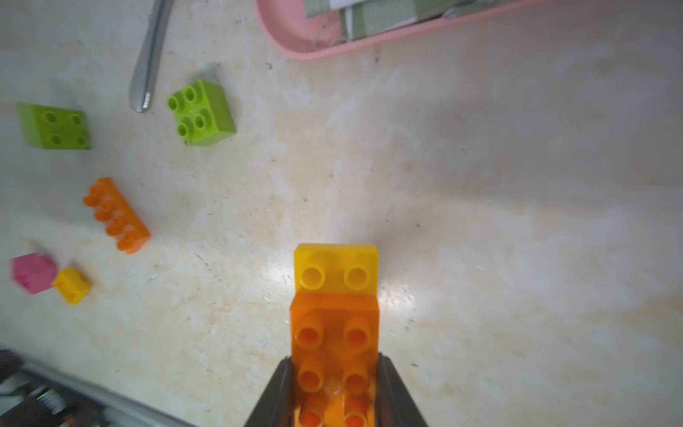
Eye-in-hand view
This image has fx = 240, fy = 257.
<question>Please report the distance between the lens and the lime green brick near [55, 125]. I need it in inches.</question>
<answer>approx. 7.8 in</answer>
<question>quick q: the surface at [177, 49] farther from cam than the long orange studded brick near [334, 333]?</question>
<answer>yes</answer>
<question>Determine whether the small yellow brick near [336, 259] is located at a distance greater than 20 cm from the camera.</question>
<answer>no</answer>
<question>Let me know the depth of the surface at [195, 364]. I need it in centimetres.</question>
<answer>approx. 27.1 cm</answer>
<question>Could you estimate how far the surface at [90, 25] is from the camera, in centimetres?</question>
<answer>approx. 19.1 cm</answer>
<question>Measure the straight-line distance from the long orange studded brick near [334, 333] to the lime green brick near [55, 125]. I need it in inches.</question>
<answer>approx. 11.2 in</answer>
